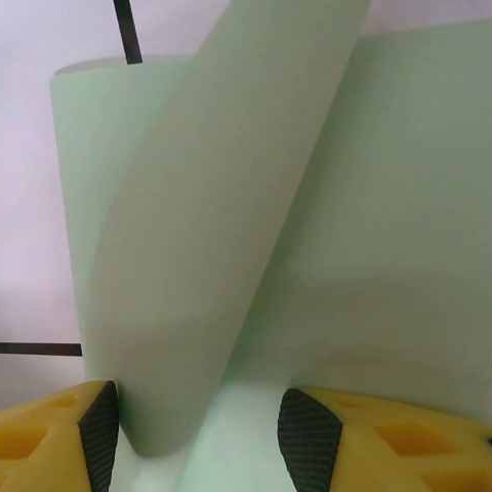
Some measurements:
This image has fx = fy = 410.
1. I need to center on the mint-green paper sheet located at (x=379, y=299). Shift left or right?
The mint-green paper sheet located at (x=379, y=299)? right.
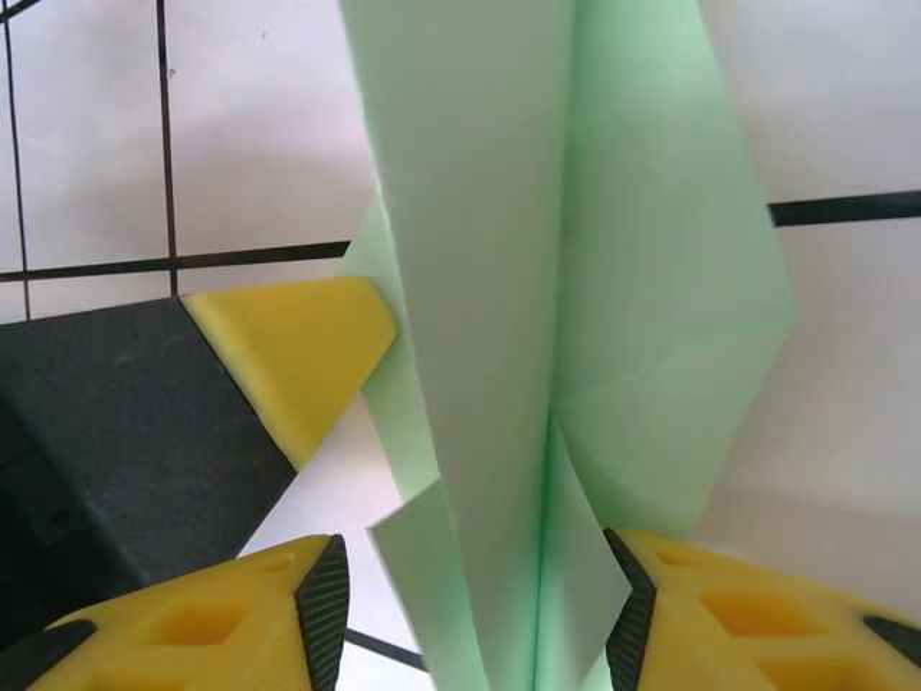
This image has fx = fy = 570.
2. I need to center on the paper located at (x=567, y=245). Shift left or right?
The paper located at (x=567, y=245)? right.
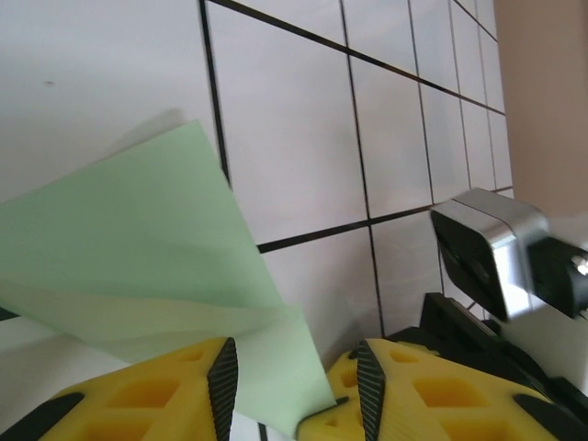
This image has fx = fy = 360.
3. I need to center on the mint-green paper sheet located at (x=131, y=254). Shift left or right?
The mint-green paper sheet located at (x=131, y=254)? left.
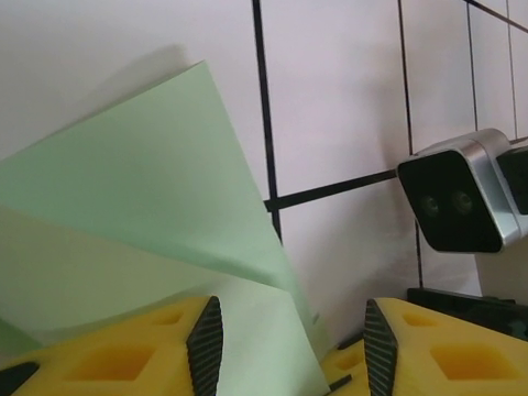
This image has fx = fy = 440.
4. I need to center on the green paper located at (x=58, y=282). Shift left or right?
The green paper located at (x=58, y=282)? left.
